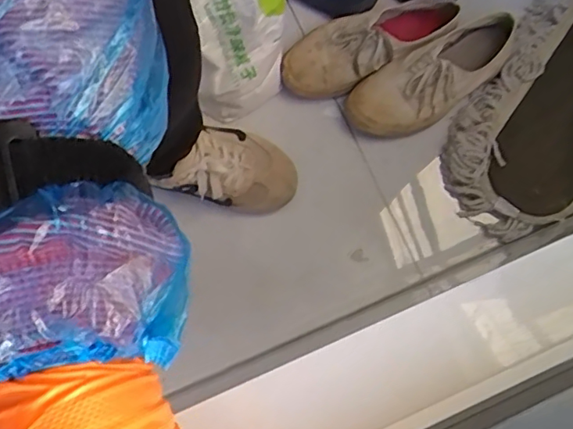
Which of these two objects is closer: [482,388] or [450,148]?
[482,388]

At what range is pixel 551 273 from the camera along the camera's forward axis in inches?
12.48

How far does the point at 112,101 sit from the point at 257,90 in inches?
21.02

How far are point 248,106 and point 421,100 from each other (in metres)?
0.221

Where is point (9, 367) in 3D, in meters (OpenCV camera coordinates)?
(-0.072, 0.040, 0.143)

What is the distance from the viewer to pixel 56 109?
6.61 inches

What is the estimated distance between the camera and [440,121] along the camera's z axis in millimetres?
711

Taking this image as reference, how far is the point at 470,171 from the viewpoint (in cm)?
70.0

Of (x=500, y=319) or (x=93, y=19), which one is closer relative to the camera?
(x=93, y=19)

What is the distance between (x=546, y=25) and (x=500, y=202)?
0.284 m

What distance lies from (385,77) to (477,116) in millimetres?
139

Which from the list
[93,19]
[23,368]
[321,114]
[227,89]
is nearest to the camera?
[23,368]

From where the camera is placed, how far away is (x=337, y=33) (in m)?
0.695

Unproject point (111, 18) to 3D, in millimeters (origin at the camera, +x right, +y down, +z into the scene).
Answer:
(-57, -64, 178)

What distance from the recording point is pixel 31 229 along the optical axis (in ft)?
0.481

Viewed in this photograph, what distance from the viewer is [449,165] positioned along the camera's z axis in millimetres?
731

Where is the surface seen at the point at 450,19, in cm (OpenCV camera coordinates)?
(22.0, -26.1, 73.6)

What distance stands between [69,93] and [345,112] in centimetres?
56.7

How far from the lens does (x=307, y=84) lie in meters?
0.716

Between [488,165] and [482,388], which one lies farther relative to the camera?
[488,165]

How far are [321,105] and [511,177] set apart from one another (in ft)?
0.856

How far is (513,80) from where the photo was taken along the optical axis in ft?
2.518

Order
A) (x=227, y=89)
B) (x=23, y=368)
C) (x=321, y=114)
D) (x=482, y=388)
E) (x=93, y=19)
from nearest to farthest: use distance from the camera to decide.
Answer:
(x=23, y=368), (x=93, y=19), (x=482, y=388), (x=227, y=89), (x=321, y=114)
